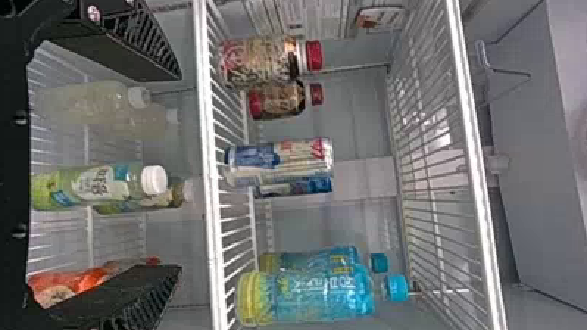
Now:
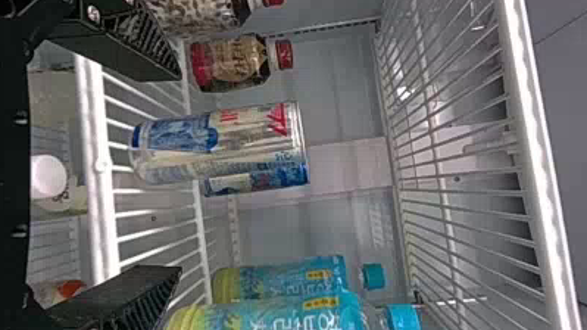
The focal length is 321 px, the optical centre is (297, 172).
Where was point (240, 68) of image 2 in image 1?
[284, 105]
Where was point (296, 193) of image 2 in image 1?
[322, 199]
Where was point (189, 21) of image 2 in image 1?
[260, 82]
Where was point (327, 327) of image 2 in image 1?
[345, 285]
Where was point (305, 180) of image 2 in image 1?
[329, 189]
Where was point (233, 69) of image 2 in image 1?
[278, 105]
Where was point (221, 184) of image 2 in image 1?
[271, 189]
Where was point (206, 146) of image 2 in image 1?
[271, 164]
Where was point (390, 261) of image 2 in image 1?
[394, 257]
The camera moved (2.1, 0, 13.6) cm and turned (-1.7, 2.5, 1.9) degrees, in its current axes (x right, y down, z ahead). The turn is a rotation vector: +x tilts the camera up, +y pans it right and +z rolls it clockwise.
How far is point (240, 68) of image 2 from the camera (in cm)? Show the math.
Same point in image 1: (284, 105)
Lens distortion: small
Without the rotation = (284, 105) rotated by (1.7, -2.5, -1.9) degrees = (267, 95)
Shift in x = 267 - 240 = 27 px
Pixels from centre = 267 - 297 = -30 px
Depth = (focal length * move right - pixels from centre * move ahead) / shift = (321 * 2.1 - (-30) * 13.6) / 27 = (674.1 - (-408)) / 27 = 1082.1 / 27 = 40.1 cm
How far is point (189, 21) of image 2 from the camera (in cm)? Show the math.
Same point in image 1: (260, 82)
Lens distortion: small
Without the rotation = (260, 82) rotated by (1.7, -2.5, -1.9) degrees = (242, 73)
Shift in x = 242 - 189 = 53 px
Pixels from centre = 242 - 297 = -55 px
Depth = (focal length * move right - pixels from centre * move ahead) / shift = (321 * 2.1 - (-55) * 13.6) / 53 = (674.1 - (-748)) / 53 = 1422.1 / 53 = 26.8 cm
